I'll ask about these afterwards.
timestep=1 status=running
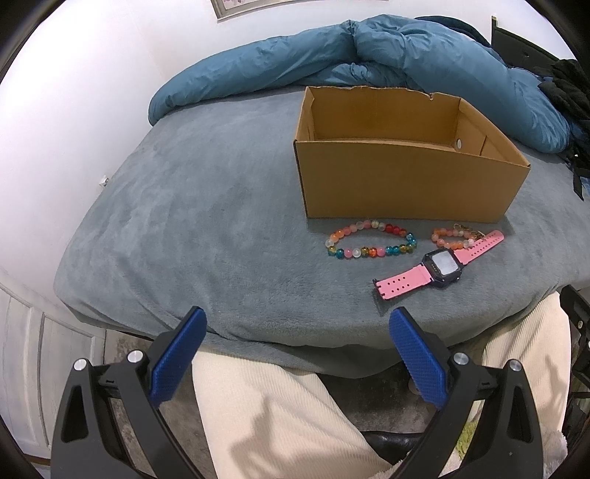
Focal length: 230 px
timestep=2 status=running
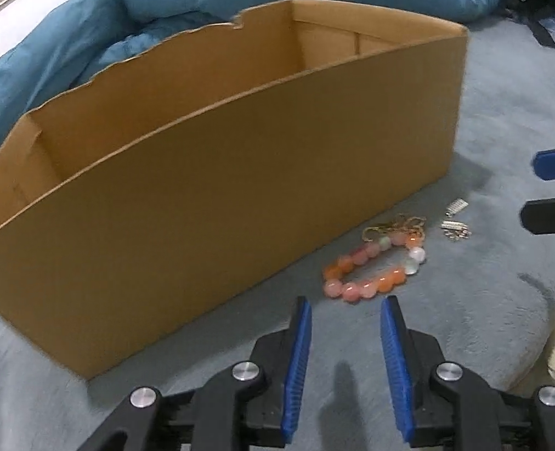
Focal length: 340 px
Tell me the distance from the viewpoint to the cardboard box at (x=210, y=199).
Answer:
14.1 centimeters
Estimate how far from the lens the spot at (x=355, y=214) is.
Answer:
19.8 centimeters
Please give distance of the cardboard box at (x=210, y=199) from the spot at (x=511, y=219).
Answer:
18.4 centimeters
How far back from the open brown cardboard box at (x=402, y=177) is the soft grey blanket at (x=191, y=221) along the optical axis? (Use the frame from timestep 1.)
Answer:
10.5 centimeters
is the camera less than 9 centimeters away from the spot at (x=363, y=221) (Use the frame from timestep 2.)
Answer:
no
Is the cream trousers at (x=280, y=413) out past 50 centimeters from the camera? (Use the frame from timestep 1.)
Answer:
no
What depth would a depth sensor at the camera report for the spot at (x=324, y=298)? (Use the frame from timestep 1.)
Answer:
22.5 centimeters
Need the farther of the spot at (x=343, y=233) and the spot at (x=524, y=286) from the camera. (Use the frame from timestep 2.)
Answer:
the spot at (x=343, y=233)
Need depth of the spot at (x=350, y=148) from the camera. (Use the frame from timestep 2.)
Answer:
16.2 centimeters
